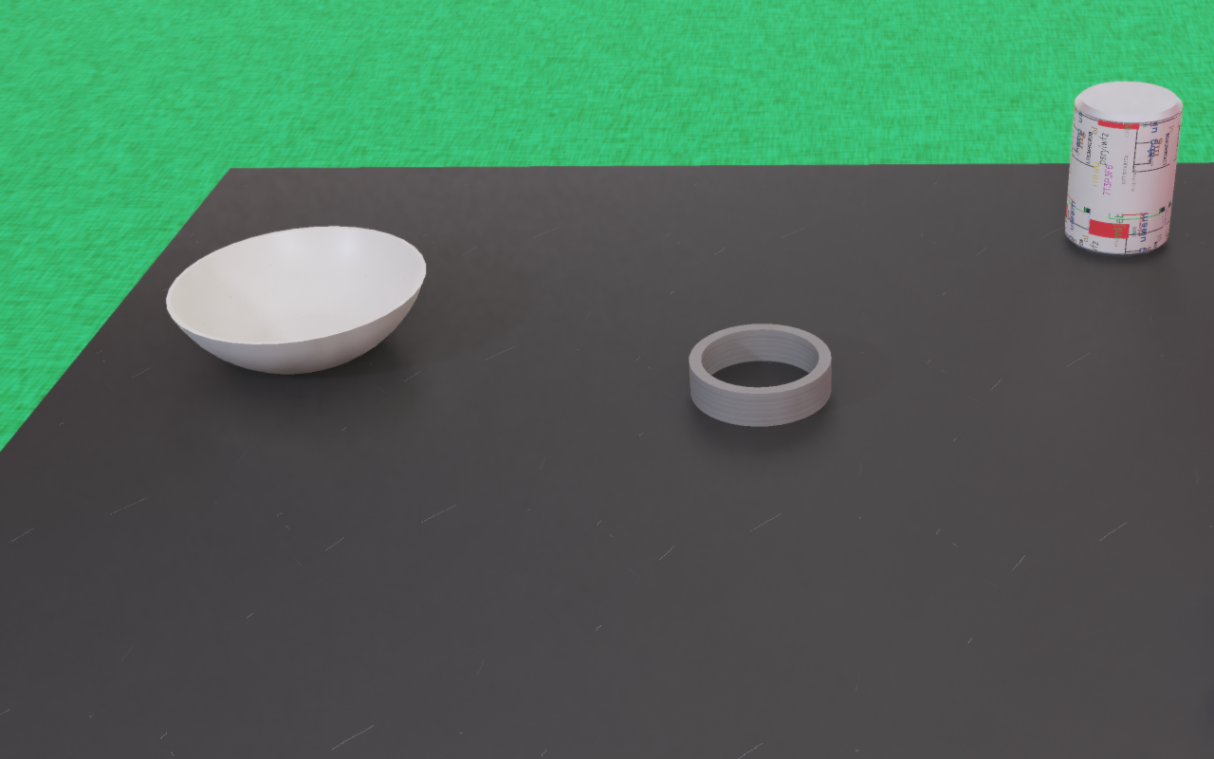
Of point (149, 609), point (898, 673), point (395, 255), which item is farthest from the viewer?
point (395, 255)

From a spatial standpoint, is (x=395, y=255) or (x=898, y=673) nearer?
(x=898, y=673)

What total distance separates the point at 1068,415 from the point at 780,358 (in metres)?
0.192

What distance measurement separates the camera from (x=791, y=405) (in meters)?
1.067

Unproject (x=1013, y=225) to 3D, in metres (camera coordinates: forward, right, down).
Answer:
(1.299, 0.310, -0.118)

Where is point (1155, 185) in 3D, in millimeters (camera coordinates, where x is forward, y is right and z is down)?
(1212, 390, -138)

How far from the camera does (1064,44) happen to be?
13.027 ft

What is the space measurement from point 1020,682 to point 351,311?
0.584 m

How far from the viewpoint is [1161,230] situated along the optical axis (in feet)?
4.055

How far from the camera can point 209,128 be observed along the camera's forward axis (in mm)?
3849

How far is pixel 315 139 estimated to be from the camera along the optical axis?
3.747 meters

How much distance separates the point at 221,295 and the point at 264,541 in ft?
0.933

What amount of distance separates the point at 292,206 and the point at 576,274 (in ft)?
0.939

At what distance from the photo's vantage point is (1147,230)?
4.030 feet

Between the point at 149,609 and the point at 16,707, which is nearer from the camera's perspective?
the point at 16,707

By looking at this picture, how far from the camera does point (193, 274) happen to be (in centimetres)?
120.9

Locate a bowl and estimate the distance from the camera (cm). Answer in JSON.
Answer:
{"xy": [298, 297], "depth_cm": 124.7}

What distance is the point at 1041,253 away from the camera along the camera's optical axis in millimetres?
1255
